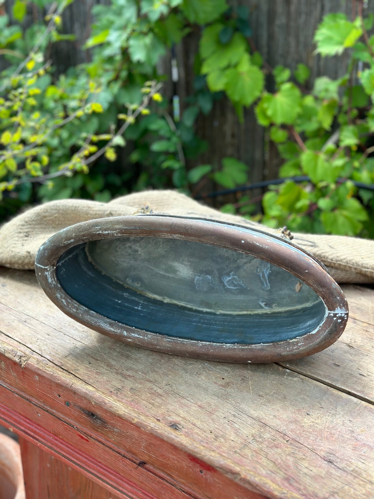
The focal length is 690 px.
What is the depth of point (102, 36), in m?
1.29
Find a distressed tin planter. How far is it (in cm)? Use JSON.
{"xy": [192, 287], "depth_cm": 70.9}
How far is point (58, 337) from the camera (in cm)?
72.0
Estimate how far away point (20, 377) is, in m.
0.71
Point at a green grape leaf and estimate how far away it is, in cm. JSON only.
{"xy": [244, 81], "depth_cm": 126.2}
